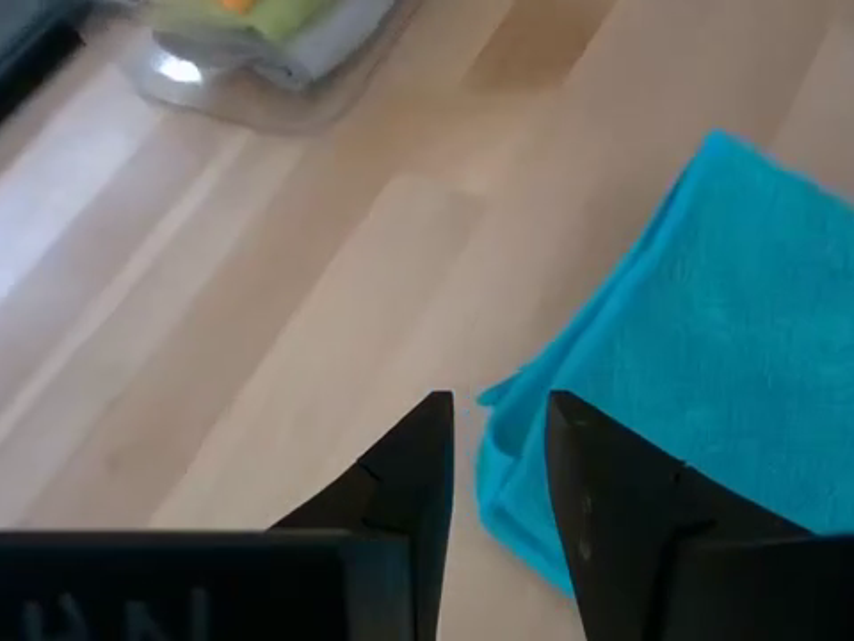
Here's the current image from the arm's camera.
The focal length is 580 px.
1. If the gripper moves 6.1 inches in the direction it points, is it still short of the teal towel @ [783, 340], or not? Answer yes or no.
No
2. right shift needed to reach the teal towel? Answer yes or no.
Yes
